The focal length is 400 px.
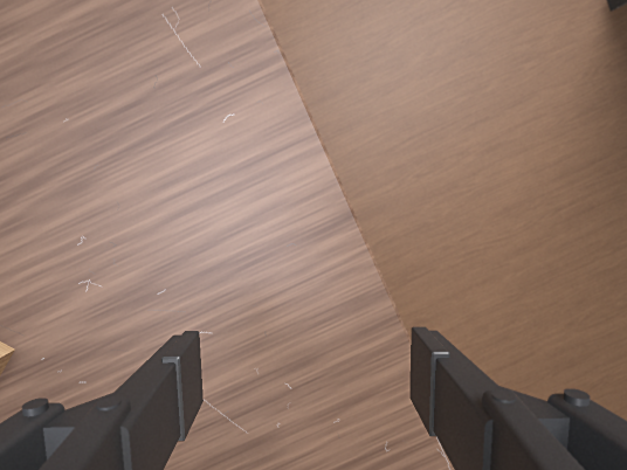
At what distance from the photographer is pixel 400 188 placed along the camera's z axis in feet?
3.66

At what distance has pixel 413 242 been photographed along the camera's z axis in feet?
3.71

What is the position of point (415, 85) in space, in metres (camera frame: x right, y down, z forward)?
(0.275, -0.400, 1.094)

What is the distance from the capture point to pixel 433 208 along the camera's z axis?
112.6 cm

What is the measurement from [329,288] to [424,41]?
1049 mm

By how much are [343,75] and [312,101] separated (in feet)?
0.34

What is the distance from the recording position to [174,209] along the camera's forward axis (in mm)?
226

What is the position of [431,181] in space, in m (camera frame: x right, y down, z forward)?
(0.325, -0.147, 1.119)

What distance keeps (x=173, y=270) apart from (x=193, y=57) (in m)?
0.12

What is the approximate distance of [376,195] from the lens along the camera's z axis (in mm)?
1113

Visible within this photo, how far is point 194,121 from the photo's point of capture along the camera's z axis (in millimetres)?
222

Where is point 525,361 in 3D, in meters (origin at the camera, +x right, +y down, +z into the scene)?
(0.628, 0.376, 1.182)

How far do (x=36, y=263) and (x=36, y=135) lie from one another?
0.07 metres

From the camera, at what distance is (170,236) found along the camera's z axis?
0.23 meters

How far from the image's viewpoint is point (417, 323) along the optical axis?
3.779 ft

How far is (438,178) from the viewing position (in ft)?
3.67
